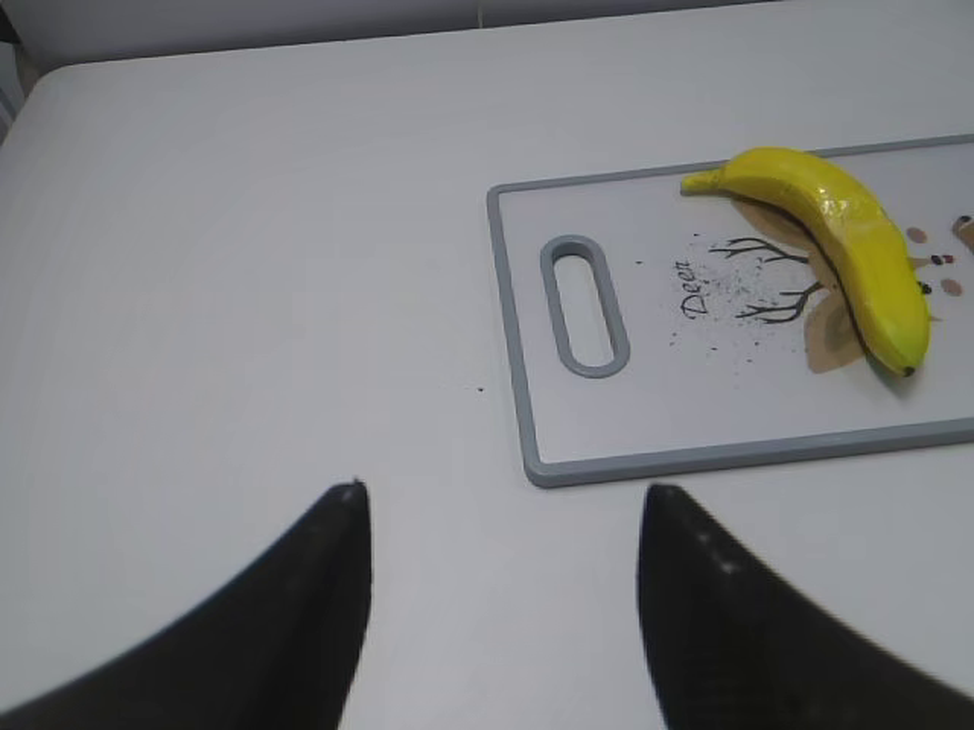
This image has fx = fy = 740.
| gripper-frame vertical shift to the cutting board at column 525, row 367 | 8.7 cm down |
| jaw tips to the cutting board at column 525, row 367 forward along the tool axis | 28.7 cm |
